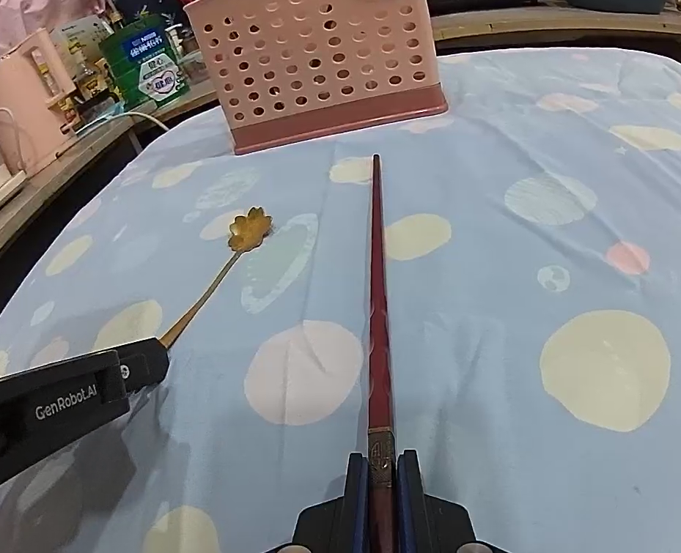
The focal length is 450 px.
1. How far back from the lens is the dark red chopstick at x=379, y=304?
172 millimeters
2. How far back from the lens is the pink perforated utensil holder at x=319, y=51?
323 millimeters
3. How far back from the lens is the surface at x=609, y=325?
137 millimeters
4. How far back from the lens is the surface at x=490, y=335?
150 millimeters
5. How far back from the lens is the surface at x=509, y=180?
226 millimeters
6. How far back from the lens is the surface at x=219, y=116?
537 millimeters
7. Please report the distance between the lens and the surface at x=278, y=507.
122 millimeters
